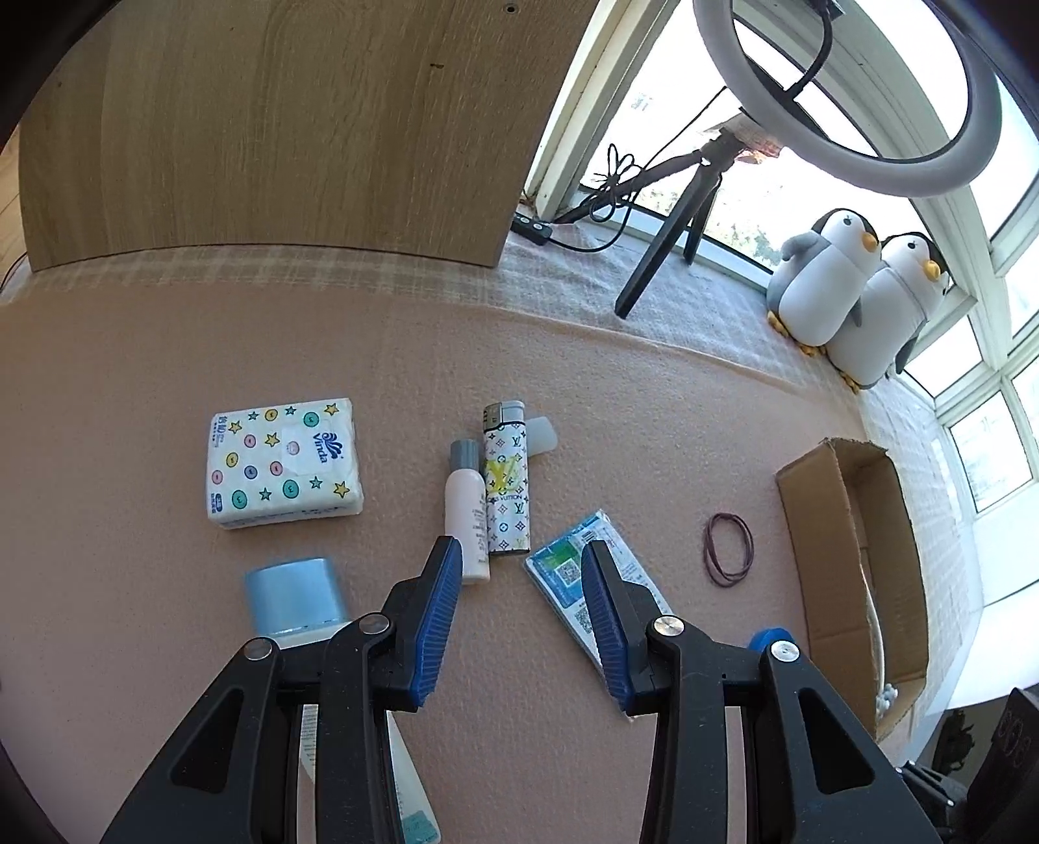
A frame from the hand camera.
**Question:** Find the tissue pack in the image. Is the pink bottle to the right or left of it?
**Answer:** right

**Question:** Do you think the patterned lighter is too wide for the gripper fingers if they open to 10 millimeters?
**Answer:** yes

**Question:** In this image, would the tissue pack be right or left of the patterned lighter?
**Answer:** left

